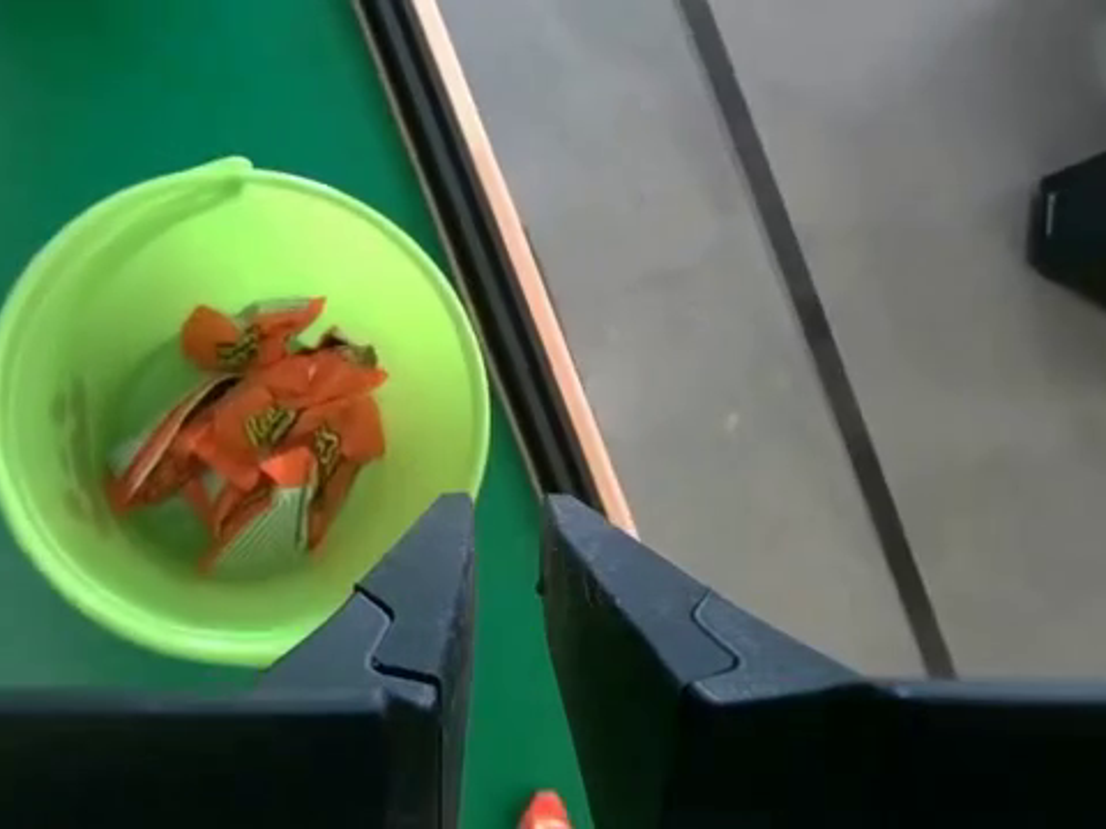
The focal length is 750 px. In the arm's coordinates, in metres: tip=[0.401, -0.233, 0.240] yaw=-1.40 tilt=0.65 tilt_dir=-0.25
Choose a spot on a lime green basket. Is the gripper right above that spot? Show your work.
Lime green basket: pixel (229, 233)
Going straight down, the gripper lands at: (331, 568)
Offset right in the picture ~ -0.045 m
Offset up in the picture ~ 0.113 m
Picture right, in the arm's axes = (cos(yaw), sin(yaw)) = (cos(-1.40), sin(-1.40)) = (0.170, -0.985)
Picture up, in the arm's axes = (-sin(yaw), cos(yaw)) = (0.985, 0.170)
Move = offset right * picture right + offset up * picture up = -0.045 * (0.170, -0.985) + 0.113 * (0.985, 0.170) = (0.104, 0.064) m
New position = tip + move = (0.401, -0.233) + (0.104, 0.064) = (0.505, -0.169) m
Distance to move = sqrt(0.104**2 + 0.064**2) = 0.122 m
Lined up (within 0.02 m)? 0.122 >= 0.02, so no
